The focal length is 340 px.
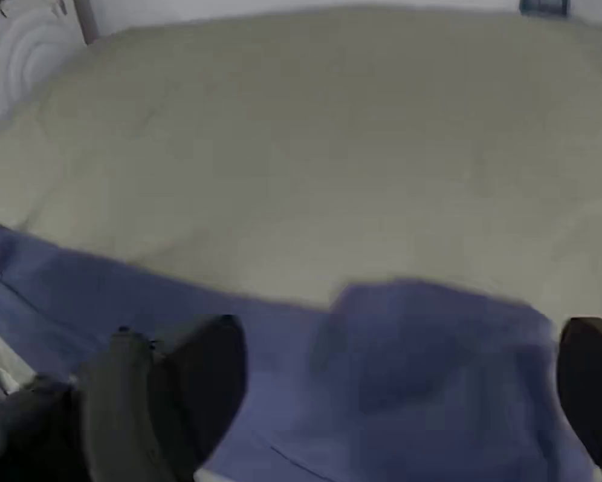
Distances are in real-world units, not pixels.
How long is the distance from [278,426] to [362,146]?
1.027 feet

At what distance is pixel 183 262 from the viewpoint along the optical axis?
0.344 metres

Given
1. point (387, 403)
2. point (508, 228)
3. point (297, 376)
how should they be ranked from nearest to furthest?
point (387, 403)
point (297, 376)
point (508, 228)

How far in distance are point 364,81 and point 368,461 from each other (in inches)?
19.87

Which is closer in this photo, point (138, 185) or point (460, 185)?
point (460, 185)

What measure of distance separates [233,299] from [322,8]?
98.0cm

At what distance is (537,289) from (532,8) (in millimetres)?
1072

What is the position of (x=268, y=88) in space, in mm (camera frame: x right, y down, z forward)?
(-64, -248, 541)

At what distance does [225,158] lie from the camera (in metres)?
0.434

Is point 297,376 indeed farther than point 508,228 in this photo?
No

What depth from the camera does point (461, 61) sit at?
1.645 ft

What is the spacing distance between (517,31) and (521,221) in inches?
24.17

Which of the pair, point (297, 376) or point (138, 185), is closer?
point (297, 376)

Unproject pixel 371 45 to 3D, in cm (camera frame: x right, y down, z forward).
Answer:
(12.8, -39.5, 60.9)

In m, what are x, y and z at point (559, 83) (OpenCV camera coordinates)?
(0.415, -0.247, 0.403)

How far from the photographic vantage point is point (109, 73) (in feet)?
2.621

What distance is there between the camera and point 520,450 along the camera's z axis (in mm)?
176

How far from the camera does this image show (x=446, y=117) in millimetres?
404

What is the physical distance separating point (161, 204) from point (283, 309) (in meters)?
0.210

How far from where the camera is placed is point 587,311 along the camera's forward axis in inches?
8.52

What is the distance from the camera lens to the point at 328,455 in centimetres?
21.6

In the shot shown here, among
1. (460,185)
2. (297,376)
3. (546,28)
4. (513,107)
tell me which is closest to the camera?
(297,376)

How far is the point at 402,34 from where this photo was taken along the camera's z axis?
0.635 m
